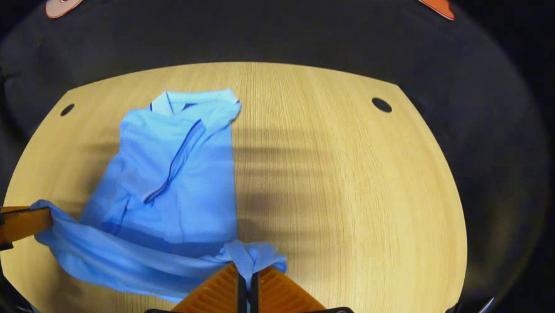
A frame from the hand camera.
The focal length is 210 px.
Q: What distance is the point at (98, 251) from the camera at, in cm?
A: About 11.1 centimeters
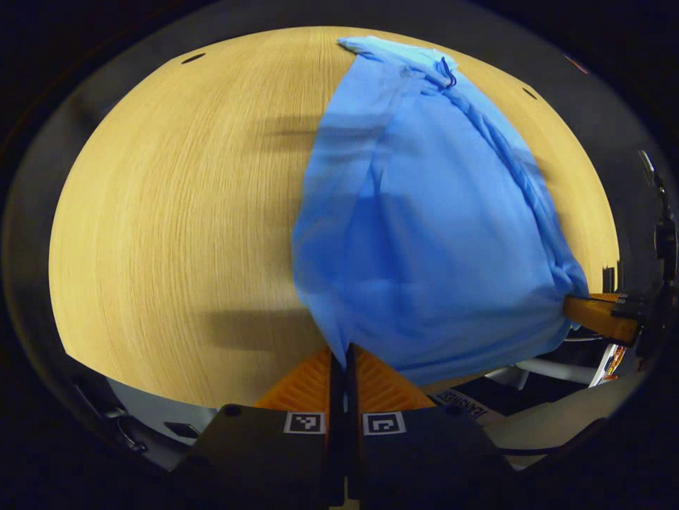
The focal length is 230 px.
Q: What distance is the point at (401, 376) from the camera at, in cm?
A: About 10.2 centimeters
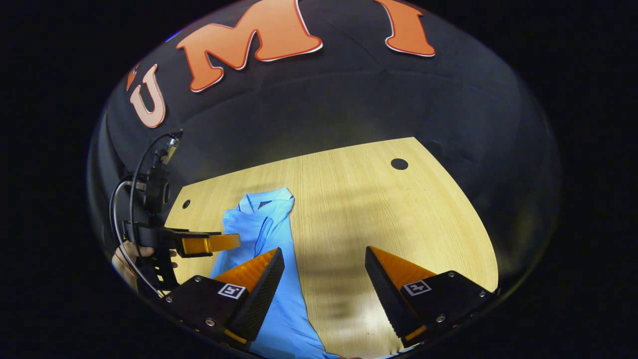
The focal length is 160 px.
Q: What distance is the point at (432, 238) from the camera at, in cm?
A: About 25.7 centimeters
